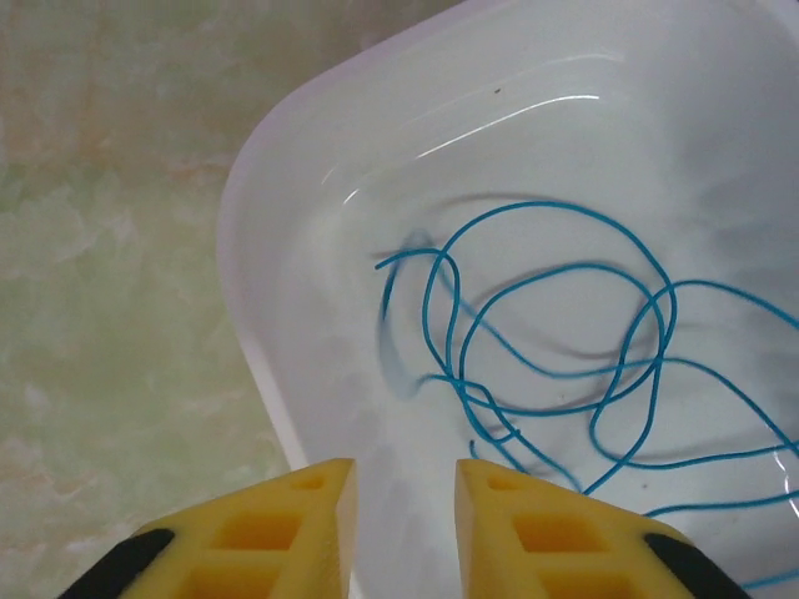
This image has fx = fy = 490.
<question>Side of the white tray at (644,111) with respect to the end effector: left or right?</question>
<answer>right</answer>
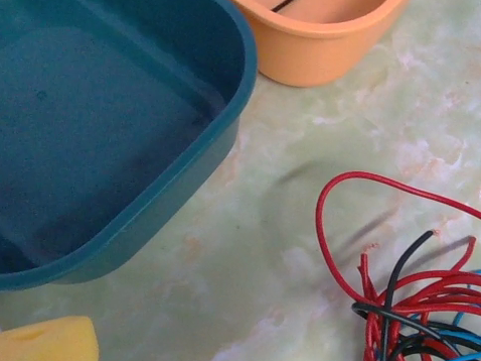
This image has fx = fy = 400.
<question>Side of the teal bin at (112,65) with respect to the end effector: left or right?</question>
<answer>left</answer>
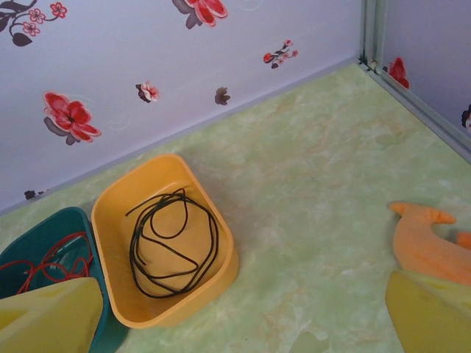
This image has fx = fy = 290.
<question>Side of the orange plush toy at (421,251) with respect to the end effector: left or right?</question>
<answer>right</answer>
